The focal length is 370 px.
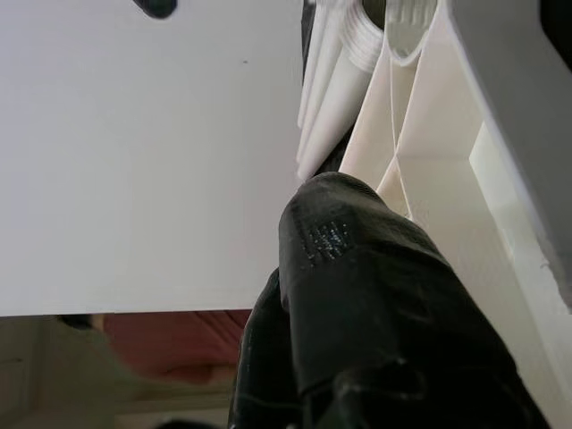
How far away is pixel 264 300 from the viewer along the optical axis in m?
0.075

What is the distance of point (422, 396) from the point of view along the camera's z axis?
58 mm

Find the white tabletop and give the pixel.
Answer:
[152,161]

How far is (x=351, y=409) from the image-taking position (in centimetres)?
5.6

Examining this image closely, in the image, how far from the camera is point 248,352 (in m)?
0.068
